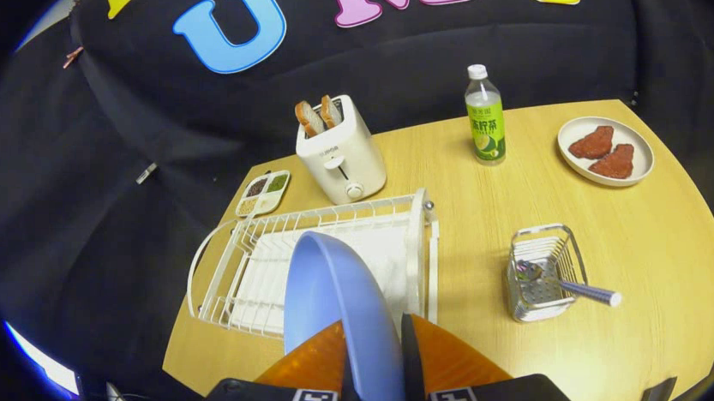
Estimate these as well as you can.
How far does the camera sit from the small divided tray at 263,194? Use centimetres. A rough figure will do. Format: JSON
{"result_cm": 71}

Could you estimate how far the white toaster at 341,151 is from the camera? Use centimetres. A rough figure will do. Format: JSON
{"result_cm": 47}

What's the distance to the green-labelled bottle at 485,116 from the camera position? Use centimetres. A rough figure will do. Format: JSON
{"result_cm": 41}

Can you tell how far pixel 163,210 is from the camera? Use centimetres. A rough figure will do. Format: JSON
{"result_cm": 88}

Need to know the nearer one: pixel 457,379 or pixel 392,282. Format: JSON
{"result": "pixel 457,379"}

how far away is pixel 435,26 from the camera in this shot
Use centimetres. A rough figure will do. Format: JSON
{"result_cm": 51}

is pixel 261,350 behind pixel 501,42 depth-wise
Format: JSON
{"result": false}

